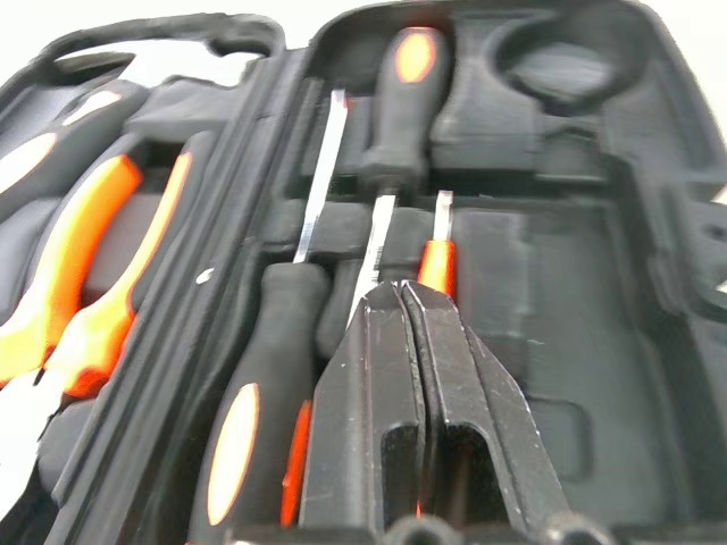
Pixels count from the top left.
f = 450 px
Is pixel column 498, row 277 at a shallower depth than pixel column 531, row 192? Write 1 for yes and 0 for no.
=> 1
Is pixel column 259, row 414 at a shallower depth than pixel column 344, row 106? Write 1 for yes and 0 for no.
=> 1
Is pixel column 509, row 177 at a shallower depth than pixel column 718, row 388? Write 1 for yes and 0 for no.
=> 0
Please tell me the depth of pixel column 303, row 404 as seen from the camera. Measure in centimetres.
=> ~10.9 centimeters.
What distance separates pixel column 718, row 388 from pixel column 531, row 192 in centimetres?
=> ~7.6 centimeters.
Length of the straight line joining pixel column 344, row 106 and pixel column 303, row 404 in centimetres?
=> ~12.0 centimeters.
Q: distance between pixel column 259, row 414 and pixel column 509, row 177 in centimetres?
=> ~10.6 centimeters.
